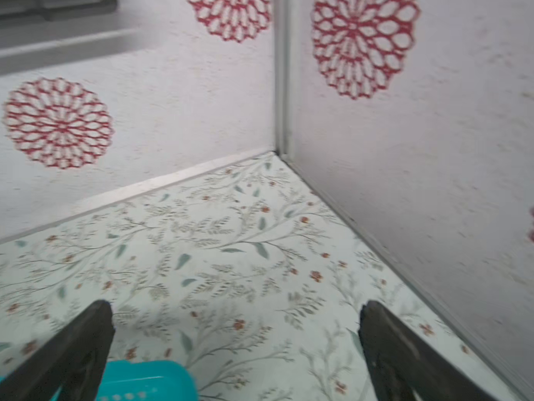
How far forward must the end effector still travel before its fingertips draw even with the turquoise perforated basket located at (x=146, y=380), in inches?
Something like 2.2 in.
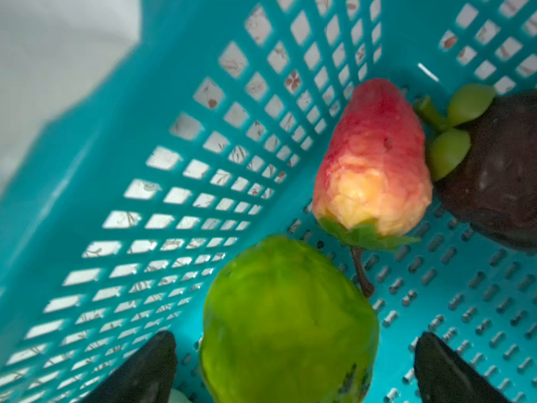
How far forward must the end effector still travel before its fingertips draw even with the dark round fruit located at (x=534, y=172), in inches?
Something like 0.7 in.
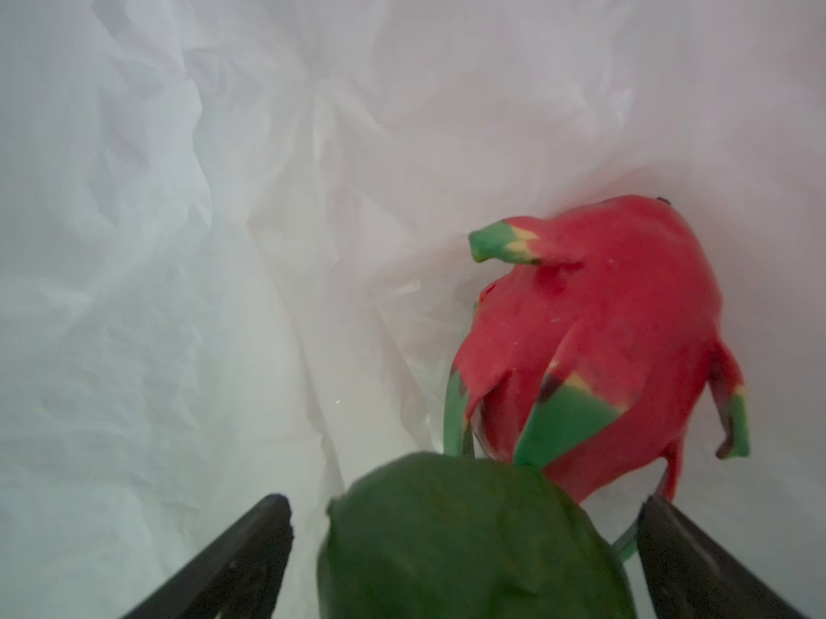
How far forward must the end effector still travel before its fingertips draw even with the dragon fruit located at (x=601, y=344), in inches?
Something like 0.8 in.
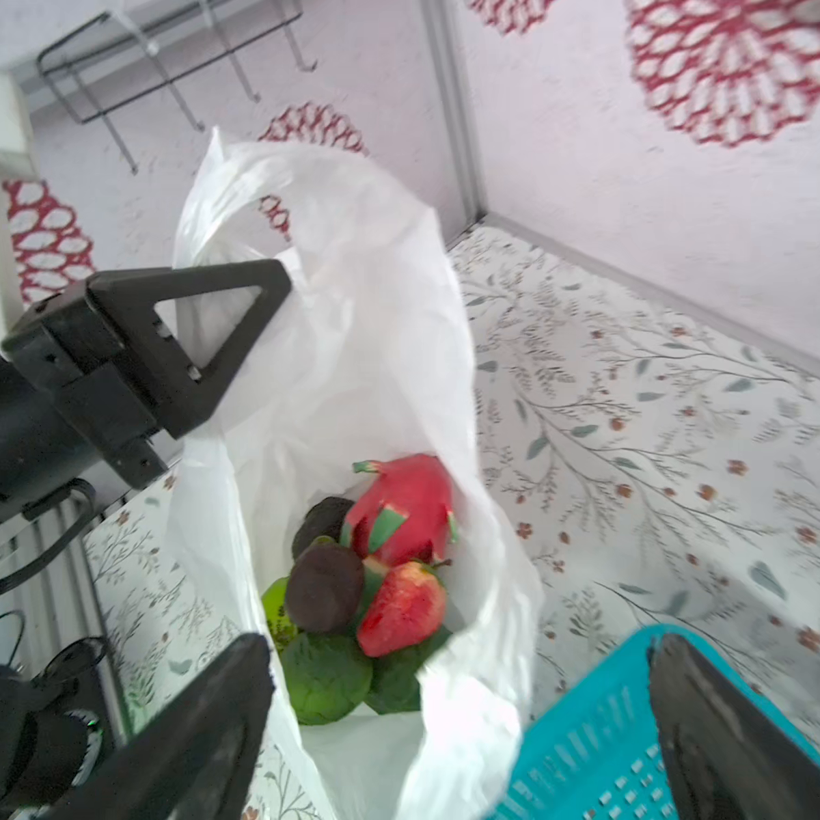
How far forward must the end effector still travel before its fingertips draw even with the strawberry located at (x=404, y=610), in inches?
Something like 6.9 in.
